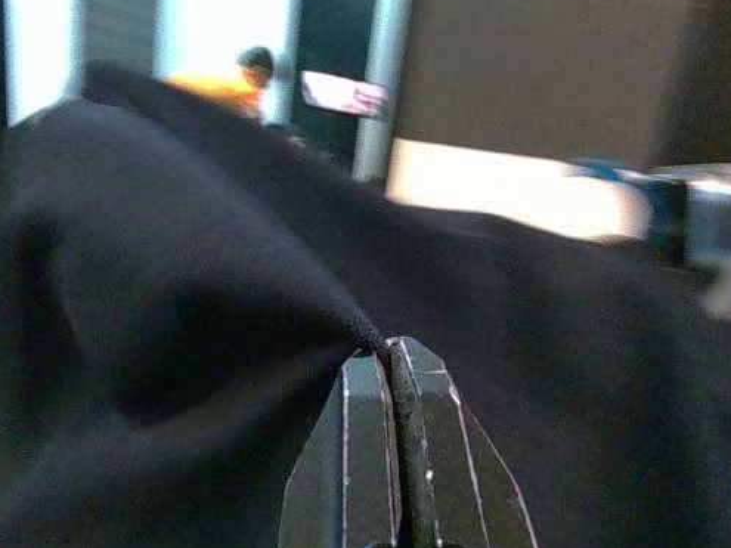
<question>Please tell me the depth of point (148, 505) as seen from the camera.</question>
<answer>0.100 m.</answer>
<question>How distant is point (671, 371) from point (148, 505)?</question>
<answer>0.105 m.</answer>
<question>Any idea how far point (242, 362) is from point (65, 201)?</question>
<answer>0.048 m.</answer>
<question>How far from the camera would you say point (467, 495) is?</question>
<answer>0.067 m.</answer>
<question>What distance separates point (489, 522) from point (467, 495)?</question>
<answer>0.004 m.</answer>
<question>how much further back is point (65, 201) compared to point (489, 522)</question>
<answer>0.049 m.</answer>
